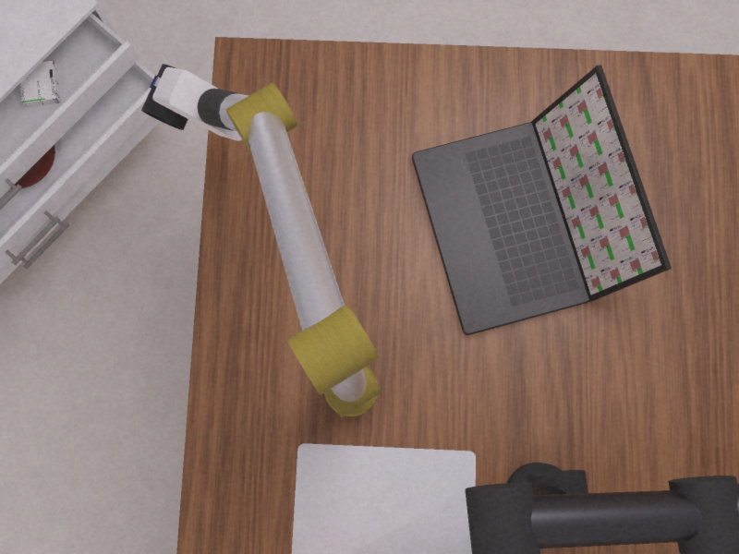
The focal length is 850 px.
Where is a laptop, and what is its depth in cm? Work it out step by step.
Location: (540, 211)
Edges: (435, 238), (637, 168)
Size in the image = sqrt((637 - 435)^2 + (238 - 168)^2) = 214 px
Real size ≈ 33.1 cm
Distance = focal length * real size / size in the image = 850 * 33.1 / 214 = 131.5 cm
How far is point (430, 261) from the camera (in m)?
1.362
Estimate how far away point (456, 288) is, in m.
1.342
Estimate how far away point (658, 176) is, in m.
1.389
